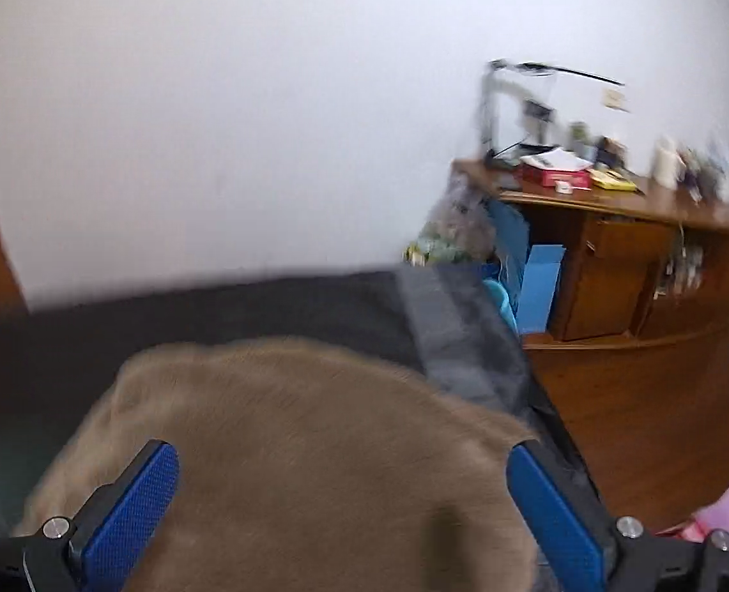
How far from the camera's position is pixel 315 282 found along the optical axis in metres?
0.454

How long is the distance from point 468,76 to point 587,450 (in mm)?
1444

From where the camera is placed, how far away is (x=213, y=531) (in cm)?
12.0

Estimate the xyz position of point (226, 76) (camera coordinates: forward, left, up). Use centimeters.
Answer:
(124.3, 49.6, 83.0)

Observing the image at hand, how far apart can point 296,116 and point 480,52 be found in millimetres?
778

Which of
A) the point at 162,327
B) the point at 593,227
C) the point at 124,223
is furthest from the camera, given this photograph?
the point at 124,223

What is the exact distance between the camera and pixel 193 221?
1.522m

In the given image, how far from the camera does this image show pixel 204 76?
48.29 inches

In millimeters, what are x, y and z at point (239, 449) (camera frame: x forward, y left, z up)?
(144, 50, -62)

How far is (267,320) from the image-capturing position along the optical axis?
0.392 meters

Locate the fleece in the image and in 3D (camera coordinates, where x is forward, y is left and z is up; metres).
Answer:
(284, 499), at (0.133, 0.030, -0.077)

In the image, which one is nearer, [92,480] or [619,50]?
[92,480]

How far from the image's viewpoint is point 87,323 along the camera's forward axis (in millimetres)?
384

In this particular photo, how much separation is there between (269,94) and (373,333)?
127.6 cm

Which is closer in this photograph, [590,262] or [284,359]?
[284,359]

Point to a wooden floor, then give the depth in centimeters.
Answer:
(668, 404), 121.8 centimeters

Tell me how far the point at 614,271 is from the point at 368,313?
1.301 m

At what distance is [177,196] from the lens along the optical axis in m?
1.454

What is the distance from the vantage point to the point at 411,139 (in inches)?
58.24
